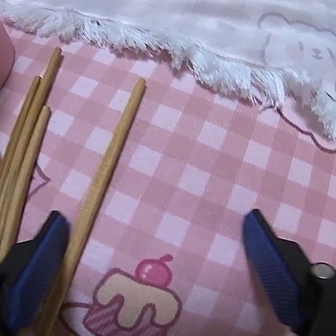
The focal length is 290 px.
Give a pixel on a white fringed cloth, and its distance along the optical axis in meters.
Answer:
(200, 8), 0.164 meters

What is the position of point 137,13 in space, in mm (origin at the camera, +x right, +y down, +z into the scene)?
(-18, -96, 160)

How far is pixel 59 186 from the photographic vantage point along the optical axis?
12.6 cm

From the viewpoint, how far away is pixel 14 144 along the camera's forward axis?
12.9 cm

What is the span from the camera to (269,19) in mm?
163

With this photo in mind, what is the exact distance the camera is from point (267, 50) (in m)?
0.152

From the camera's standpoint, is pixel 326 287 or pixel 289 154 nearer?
pixel 326 287

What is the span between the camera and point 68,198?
12.4cm

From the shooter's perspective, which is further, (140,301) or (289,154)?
(289,154)

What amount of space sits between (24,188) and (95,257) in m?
0.046

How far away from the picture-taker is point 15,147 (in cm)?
12.9

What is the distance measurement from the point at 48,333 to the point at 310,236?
0.126 meters

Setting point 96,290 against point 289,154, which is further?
point 289,154

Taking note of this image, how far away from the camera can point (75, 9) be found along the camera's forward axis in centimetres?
16.1

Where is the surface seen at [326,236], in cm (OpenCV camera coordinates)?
(7.6, 3.5, 12.1)

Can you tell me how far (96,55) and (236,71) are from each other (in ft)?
0.259

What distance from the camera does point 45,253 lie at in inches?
3.62

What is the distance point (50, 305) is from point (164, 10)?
0.175 m
